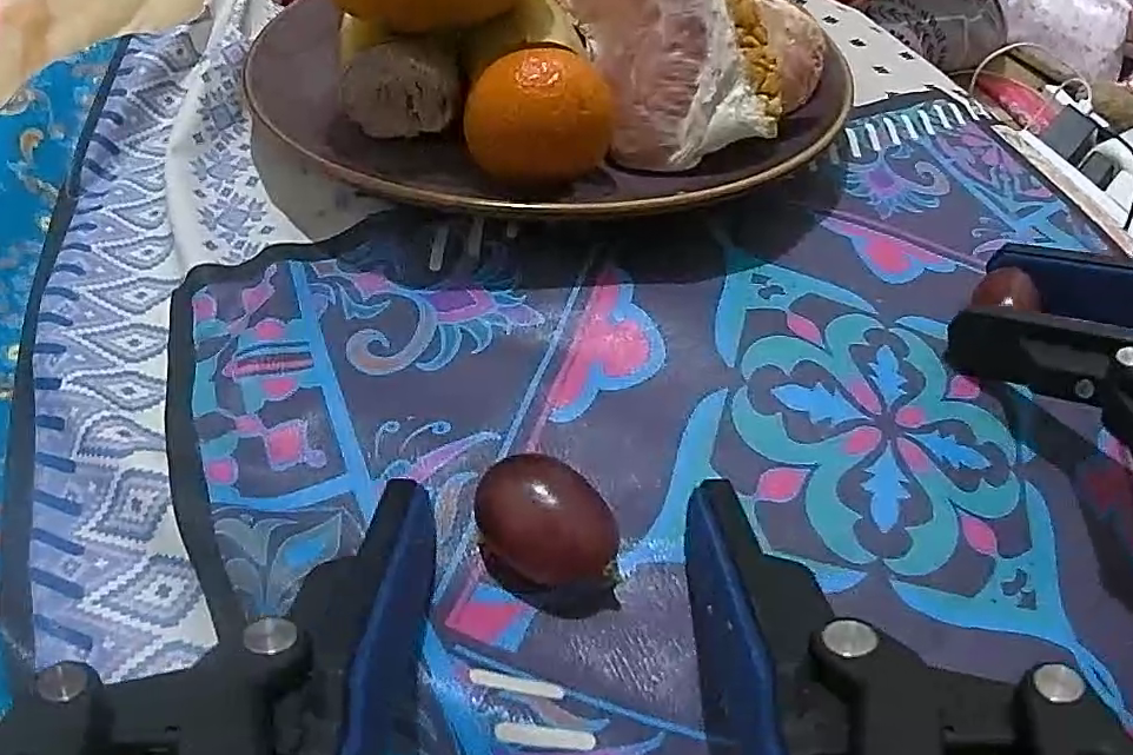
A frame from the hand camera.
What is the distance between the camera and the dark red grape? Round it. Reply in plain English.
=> 11cm from the camera.
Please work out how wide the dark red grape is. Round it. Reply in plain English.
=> Close to 2cm.
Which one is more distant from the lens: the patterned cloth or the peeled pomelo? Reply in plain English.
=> Looks like the peeled pomelo.
